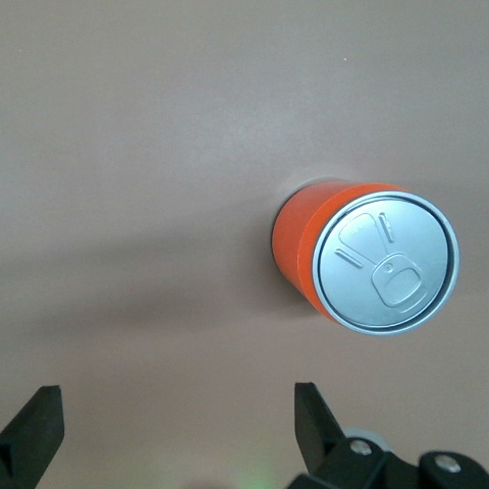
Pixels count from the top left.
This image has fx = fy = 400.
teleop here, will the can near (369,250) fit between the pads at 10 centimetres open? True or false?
False.
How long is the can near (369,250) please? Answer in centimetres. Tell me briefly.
Looks like 24.2 centimetres.
